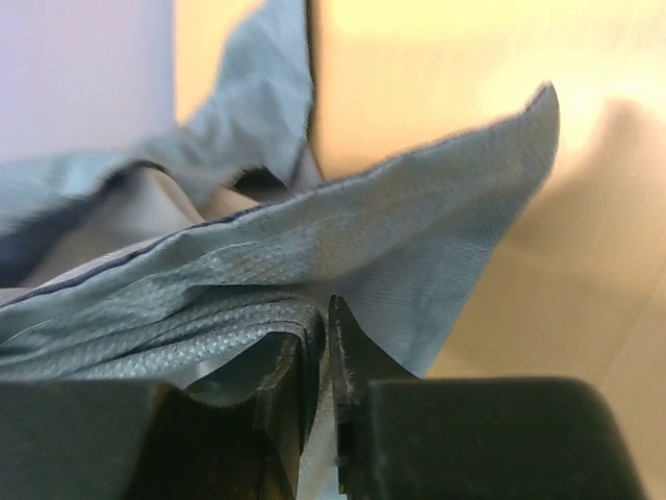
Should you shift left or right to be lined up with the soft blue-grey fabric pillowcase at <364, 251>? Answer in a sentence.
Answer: The lateral correction needed for the soft blue-grey fabric pillowcase at <364, 251> is to the right.
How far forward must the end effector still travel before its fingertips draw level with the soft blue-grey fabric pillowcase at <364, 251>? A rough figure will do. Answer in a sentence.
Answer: In the pointing direction, the distance still to close between the jaws and the soft blue-grey fabric pillowcase at <364, 251> is 21 millimetres.
